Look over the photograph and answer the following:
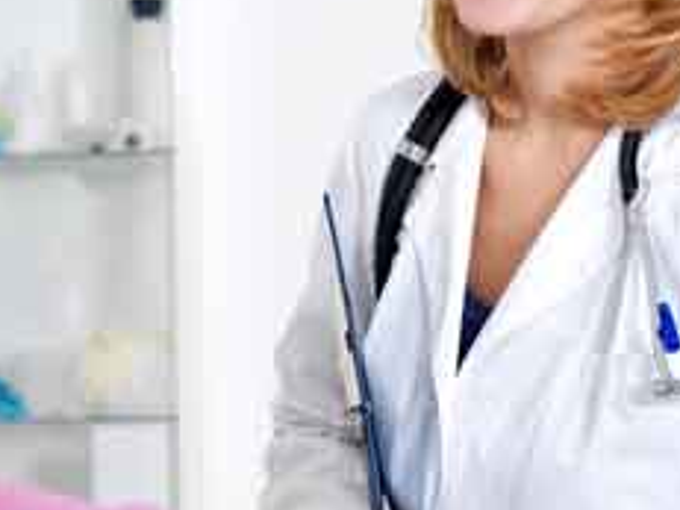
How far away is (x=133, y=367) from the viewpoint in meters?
3.77

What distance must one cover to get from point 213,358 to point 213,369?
20mm

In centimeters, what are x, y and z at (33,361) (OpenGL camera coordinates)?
(-51, -17, -378)

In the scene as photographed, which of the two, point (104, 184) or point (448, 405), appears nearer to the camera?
point (448, 405)

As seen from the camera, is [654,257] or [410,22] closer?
[654,257]

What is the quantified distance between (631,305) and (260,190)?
7.01 feet

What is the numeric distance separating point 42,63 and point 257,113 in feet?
1.22

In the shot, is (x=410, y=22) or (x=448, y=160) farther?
(x=410, y=22)

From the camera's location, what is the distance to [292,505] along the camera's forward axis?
6.06 feet

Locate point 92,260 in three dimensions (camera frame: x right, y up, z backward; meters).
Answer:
(-0.41, -0.01, -3.79)

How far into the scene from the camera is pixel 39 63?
3793mm

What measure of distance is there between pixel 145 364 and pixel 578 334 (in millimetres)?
2147

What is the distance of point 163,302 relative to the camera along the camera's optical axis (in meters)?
3.77

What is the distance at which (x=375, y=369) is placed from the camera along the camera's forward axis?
1770 mm

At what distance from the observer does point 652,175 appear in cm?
165

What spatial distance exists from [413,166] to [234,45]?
1977mm

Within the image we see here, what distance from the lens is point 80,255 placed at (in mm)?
3798

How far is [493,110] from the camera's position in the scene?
1.83 meters

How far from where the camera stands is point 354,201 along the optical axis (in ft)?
6.20

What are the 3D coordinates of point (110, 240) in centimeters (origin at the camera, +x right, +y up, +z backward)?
(-38, 2, -380)

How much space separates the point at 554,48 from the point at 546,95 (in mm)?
40
